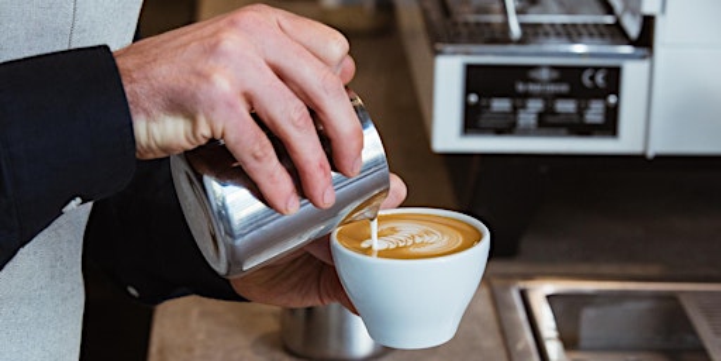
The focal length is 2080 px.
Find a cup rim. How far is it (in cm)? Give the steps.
Pixel: (423, 212)
Endpoints: (331, 246), (487, 229)
Size in pixels = √((487 − 331)² + (246 − 229)²) = 157 px
Actual size ≈ 9.4 cm
Distance = focal length × actual size / size in pixels = 2080 × 9.4 / 157 = 124.5 cm
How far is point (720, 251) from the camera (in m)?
1.998
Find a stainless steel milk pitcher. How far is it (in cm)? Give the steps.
Pixel: (252, 219)
Endpoints: (187, 219), (387, 179)
Size in pixels = √((387 − 187)² + (219 − 179)²) = 204 px
Actual size ≈ 11.5 cm
Distance = focal length × actual size / size in pixels = 2080 × 11.5 / 204 = 117.3 cm
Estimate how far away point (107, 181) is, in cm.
116.5
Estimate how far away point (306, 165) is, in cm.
114.1
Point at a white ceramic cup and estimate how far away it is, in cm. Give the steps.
Pixel: (413, 288)
Endpoints: (352, 301), (485, 270)
Size in pixels = √((485 − 352)² + (301 − 270)²) = 137 px
Actual size ≈ 8.1 cm
Distance = focal length × actual size / size in pixels = 2080 × 8.1 / 137 = 123.0 cm
